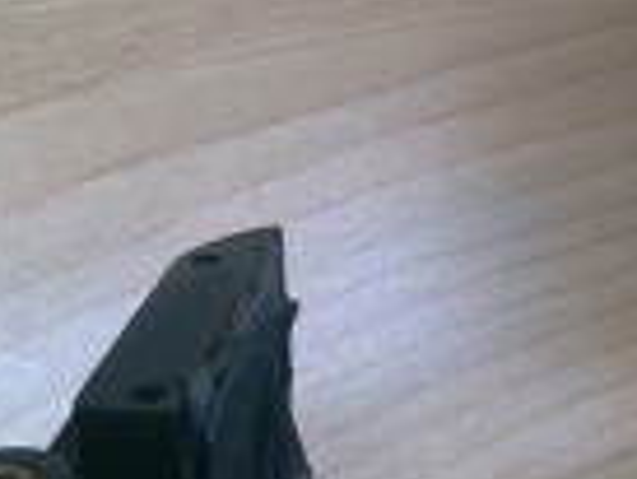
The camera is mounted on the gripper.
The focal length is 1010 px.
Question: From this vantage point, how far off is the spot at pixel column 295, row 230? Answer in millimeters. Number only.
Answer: 146

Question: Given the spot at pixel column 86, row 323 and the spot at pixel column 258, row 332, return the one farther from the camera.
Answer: spot at pixel column 86, row 323

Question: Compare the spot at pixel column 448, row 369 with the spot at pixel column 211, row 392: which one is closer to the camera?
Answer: spot at pixel column 211, row 392

